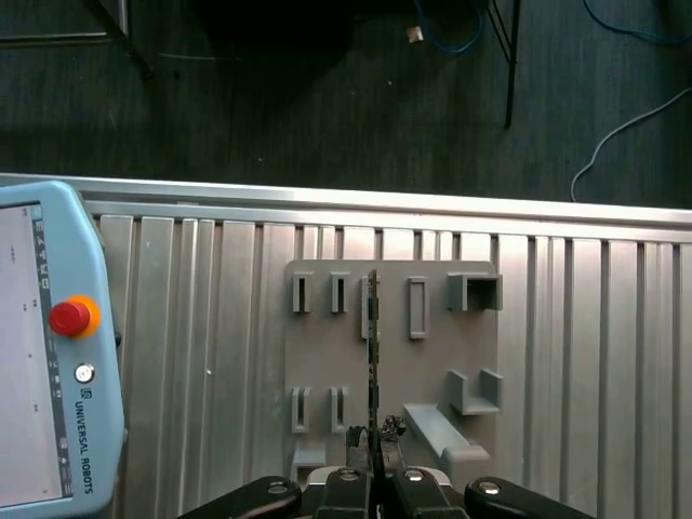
line length the point at [468, 178] to the gray fixture plate at pixel [433, 368] (mm)	958
the teach pendant at pixel [43, 357] or the point at [468, 178] in front	teach pendant at pixel [43, 357]
the gray fixture plate at pixel [433, 368] depth estimate (mm)	418
the slatted table at pixel [606, 368] to the teach pendant at pixel [43, 357] dist (mm)	538
the point at [591, 502] → the point at [140, 136] length (mm)	1312
the slatted table at pixel [606, 368] distance from viewpoint (mm)	437
Distance (the point at [537, 309], the point at [414, 251]) (mm)	140
Distance (the point at [109, 491], the point at [351, 503]) (mm)	371
